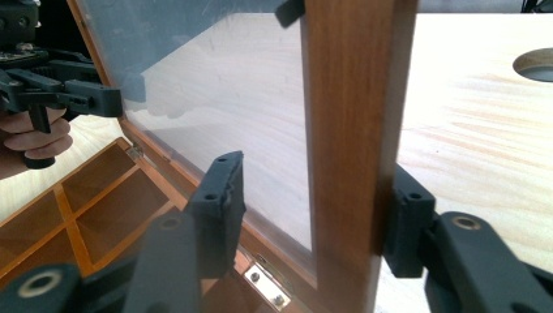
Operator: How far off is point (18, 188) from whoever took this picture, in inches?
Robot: Somewhere near 14.8 inches.
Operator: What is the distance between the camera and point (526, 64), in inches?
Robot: Roughly 9.3 inches from the viewpoint.
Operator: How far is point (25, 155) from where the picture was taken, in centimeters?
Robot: About 27.6 centimeters from the camera.
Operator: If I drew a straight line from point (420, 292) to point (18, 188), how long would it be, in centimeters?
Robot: ~47.9 centimeters
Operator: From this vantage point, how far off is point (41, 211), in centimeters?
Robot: Approximately 23.4 centimeters.
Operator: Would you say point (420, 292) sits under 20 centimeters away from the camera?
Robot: yes
